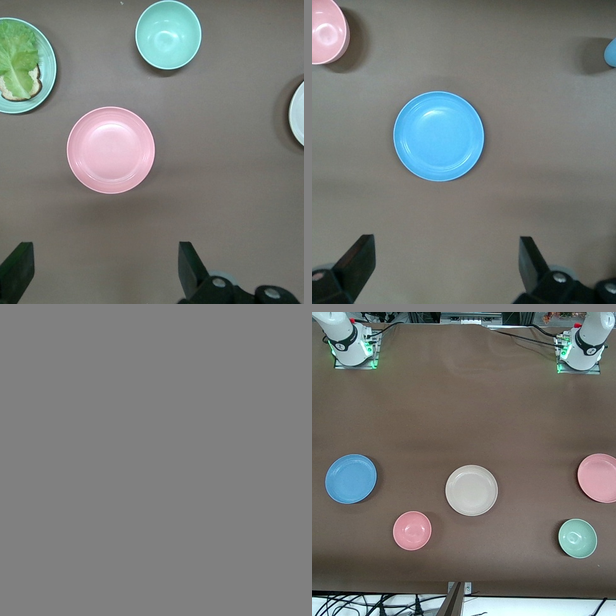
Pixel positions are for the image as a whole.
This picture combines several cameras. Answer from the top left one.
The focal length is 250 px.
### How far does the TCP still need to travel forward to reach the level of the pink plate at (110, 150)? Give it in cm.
The pink plate at (110, 150) is 41.6 cm ahead.

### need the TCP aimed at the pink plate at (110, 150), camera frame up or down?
Up, as the camera sees it.

